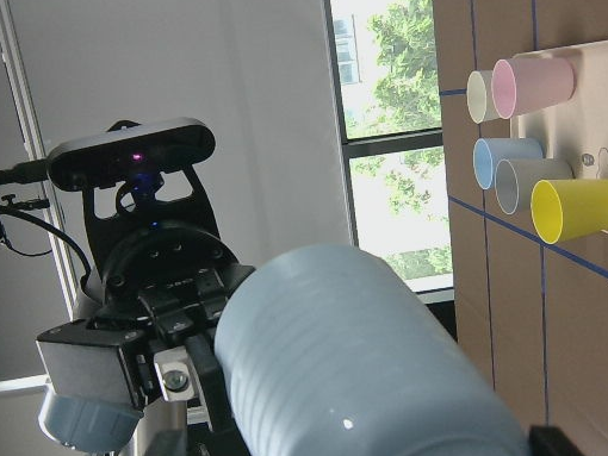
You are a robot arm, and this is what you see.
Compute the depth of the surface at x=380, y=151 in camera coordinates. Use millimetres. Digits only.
2206
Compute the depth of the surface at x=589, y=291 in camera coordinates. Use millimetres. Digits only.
741
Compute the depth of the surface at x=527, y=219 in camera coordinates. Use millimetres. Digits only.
909
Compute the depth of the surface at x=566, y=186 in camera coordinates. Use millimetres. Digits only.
624
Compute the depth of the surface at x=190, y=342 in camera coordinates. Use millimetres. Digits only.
229
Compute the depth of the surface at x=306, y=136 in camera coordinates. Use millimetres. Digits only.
1725
